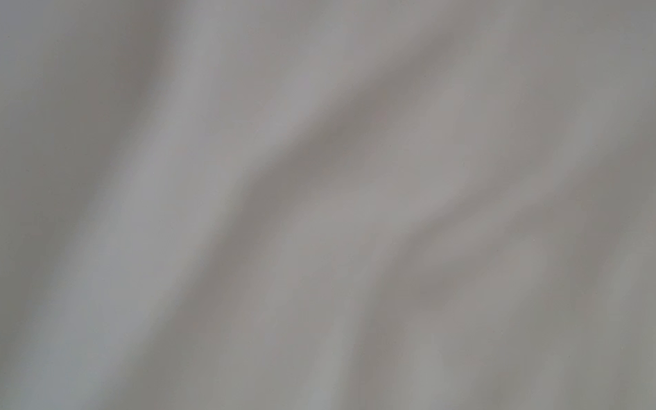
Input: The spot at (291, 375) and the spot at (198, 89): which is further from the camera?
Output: the spot at (198, 89)
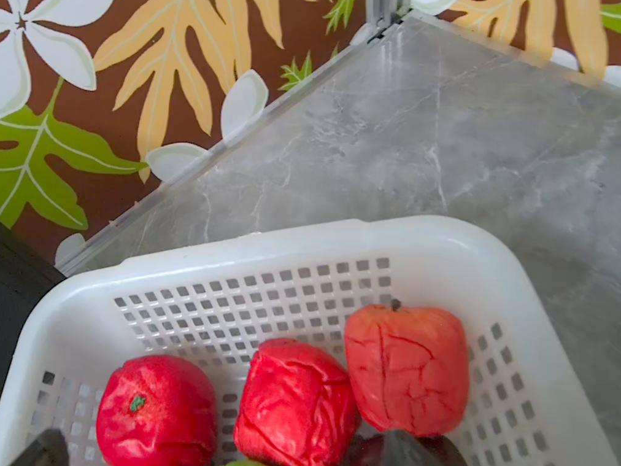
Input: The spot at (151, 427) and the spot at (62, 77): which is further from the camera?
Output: the spot at (62, 77)
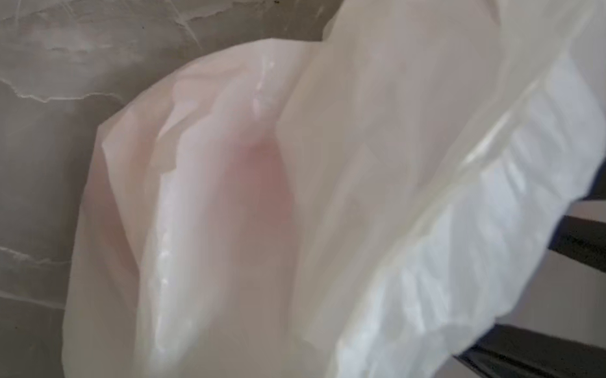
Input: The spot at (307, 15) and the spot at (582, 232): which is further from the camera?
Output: the spot at (307, 15)
